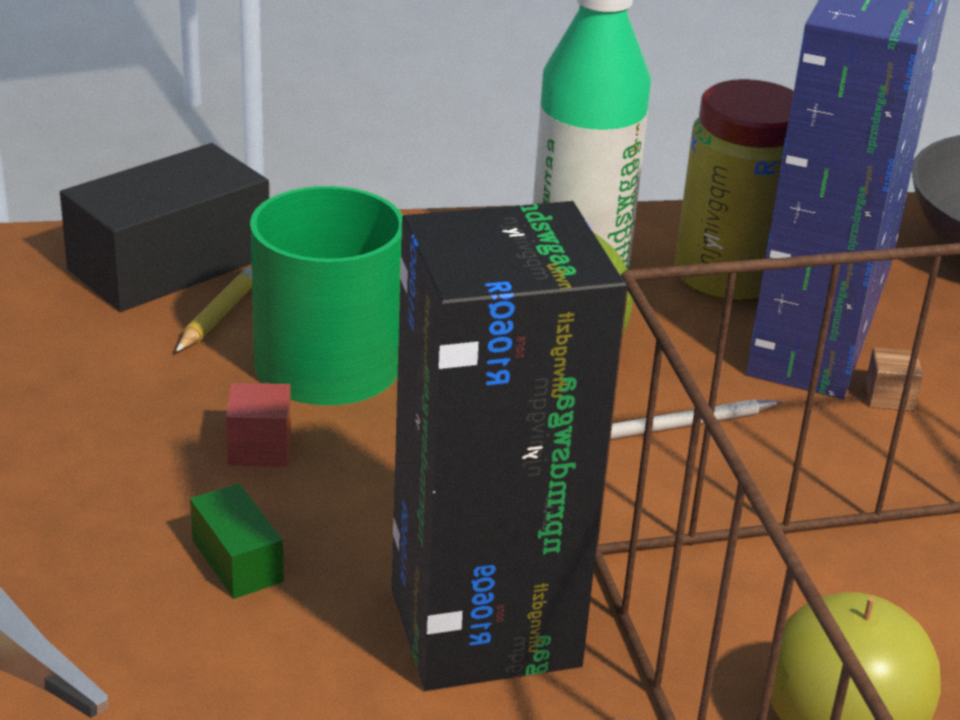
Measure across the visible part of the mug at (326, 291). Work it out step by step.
Physical size ≈ 11.7 cm
Edges: (326, 186), (326, 405)
Size in pixels = 405 − 186 = 219 px
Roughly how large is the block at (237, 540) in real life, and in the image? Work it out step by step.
Physical size ≈ 5.3 cm
Edges: (205, 494), (270, 586)
Size in pixels = √((270 − 205)² + (586 − 494)²) = 113 px
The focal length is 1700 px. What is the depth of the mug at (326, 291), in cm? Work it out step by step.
Depth = focal length × physical size ÷ size in pixels = 1700 × 11.7 ÷ 219 = 90.8 cm
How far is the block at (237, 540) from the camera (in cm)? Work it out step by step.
Depth = focal length × physical size ÷ size in pixels = 1700 × 5.3 ÷ 113 = 79.7 cm
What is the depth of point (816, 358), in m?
0.759
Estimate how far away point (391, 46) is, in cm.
312.2
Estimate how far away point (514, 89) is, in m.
2.994
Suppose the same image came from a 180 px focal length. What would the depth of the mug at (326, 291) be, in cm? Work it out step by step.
Depth = focal length × physical size ÷ size in pixels = 180 × 11.7 ÷ 219 = 9.6 cm
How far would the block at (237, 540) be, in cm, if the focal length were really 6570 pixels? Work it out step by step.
Depth = focal length × physical size ÷ size in pixels = 6570 × 5.3 ÷ 113 = 308.2 cm
